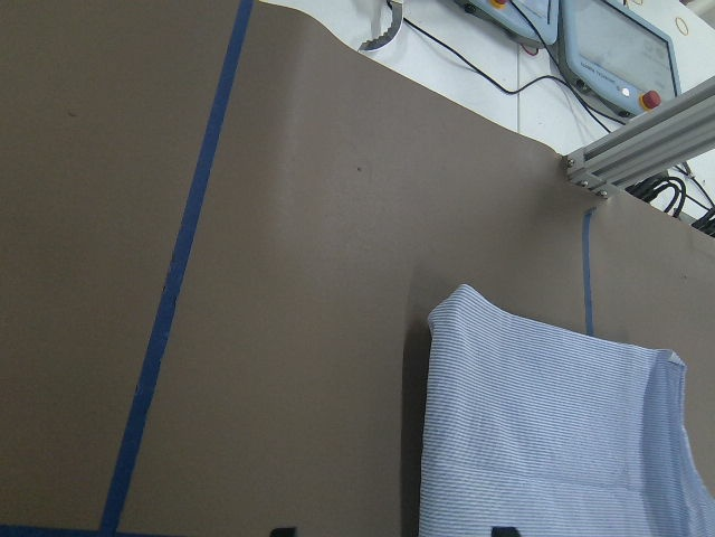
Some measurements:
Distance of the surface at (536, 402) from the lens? Depth: 0.453 m.
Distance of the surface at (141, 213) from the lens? Depth: 0.333 m.
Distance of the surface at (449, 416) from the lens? Depth: 0.395 m.
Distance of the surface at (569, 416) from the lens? Depth: 0.467 m.
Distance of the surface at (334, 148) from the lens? Depth: 0.424 m.
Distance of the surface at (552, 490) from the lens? Depth: 0.431 m.
